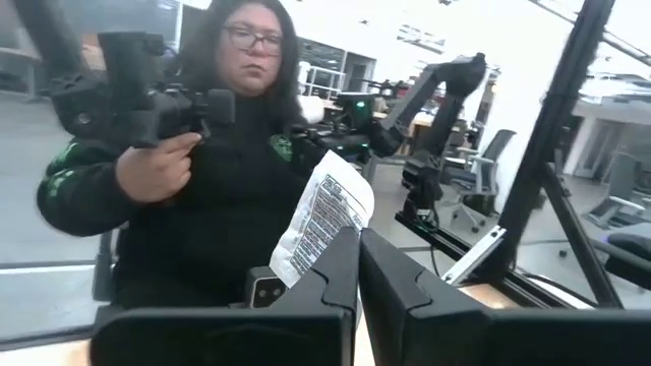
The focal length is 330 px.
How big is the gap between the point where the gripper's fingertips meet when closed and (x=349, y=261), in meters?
0.03

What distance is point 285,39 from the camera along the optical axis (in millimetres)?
594

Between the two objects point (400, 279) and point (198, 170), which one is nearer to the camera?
point (400, 279)

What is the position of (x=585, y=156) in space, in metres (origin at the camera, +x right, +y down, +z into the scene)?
(2.828, -0.300, 3.548)

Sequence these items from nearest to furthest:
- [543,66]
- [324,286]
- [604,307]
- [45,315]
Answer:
[324,286], [604,307], [45,315], [543,66]

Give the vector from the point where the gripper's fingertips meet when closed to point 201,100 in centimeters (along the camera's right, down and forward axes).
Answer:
(-13.7, -10.4, 22.6)

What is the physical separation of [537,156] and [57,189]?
0.70 metres

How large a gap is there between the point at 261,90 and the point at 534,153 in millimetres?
473

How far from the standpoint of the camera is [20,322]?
1.16 meters

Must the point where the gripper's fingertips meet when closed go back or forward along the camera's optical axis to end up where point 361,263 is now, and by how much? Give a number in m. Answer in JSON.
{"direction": "back", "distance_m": 0.022}

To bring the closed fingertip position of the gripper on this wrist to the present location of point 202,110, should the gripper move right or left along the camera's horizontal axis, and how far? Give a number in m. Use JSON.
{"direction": "left", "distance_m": 0.136}

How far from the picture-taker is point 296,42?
612mm

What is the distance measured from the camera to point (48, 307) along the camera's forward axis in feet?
4.09

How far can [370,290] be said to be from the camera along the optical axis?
0.08m

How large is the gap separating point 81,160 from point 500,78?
4031mm

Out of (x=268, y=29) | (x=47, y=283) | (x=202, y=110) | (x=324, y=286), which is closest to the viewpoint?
(x=324, y=286)

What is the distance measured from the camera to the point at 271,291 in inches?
15.51

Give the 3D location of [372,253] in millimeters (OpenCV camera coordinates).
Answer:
(12, 18, 84)

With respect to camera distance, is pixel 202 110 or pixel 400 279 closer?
pixel 400 279

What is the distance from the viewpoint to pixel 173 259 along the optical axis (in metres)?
0.49

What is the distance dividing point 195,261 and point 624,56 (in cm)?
445.8

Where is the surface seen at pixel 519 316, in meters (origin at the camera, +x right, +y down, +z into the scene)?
(0.021, 0.014, 0.035)

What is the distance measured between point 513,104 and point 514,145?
471 millimetres

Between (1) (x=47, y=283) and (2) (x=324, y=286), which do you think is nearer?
(2) (x=324, y=286)

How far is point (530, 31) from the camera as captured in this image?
348.8cm

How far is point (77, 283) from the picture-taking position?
1.40 m

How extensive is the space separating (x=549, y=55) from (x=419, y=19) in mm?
1419
